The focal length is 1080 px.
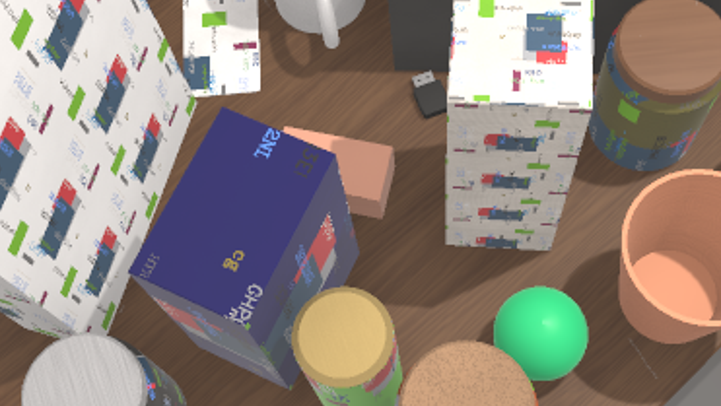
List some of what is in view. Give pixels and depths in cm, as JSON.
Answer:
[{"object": "card", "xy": [222, 41], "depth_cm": 76.7}]

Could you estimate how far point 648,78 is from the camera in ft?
1.996

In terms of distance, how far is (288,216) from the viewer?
0.539 metres

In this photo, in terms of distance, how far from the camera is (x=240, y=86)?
754mm

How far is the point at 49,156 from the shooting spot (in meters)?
0.557

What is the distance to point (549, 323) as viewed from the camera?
0.622 metres

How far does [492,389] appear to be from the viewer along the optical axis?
1.800 feet

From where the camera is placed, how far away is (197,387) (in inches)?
26.86

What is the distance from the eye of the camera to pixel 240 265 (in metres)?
0.532
